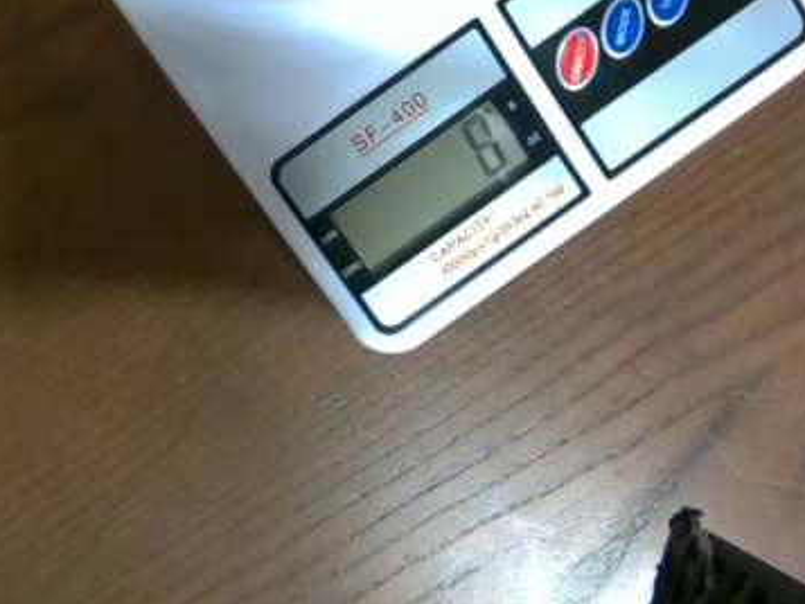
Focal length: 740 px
How far apart sideways are the gripper tips and the scale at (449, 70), and in what direction? Tell me briefly.
Answer:
It comes to 3.5 cm right.
Which way and how far, horizontally and vertically, to line the fingers up with the display? Tell me briefly.
Answer:
4.1 cm right and 2.3 cm up in the tool frame.
How far is the scale beyond where the jaws currently end, along the gripper axis? Tell me briefly.
Answer:
Roughly 12.8 cm.
